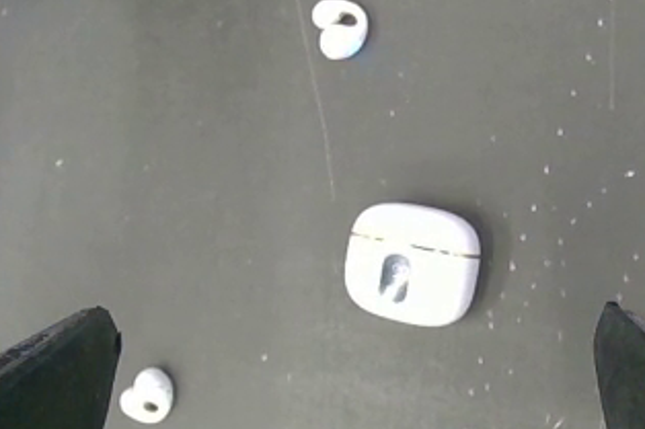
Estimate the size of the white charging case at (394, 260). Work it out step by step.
True size ≈ 5.1 cm
Endpoints: (349, 250), (475, 278)
Size in pixels = √((475 - 349)² + (278 - 250)²) = 129 px
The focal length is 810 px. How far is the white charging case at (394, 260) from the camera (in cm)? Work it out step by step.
Distance = focal length · true size / size in pixels = 810 · 5.1 / 129 = 32.0 cm
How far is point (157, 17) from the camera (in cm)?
41.0
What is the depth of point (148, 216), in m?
0.400
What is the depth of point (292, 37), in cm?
36.8
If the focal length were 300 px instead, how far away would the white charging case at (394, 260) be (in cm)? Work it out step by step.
Distance = focal length · true size / size in pixels = 300 · 5.1 / 129 = 11.9 cm
